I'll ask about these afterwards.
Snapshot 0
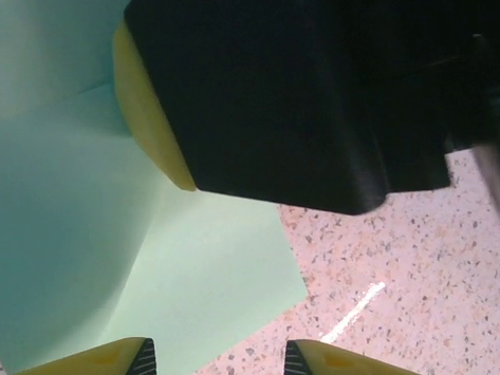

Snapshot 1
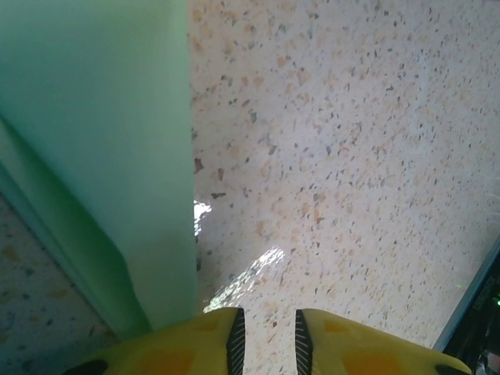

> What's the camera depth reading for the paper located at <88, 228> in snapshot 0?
112 millimetres.
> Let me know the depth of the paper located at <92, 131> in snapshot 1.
66 millimetres.
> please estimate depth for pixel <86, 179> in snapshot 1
67 millimetres.
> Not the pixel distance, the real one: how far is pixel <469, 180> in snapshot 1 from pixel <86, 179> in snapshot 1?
243 millimetres.
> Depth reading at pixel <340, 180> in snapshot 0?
70 millimetres.
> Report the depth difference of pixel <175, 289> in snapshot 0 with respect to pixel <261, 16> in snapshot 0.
64 millimetres.
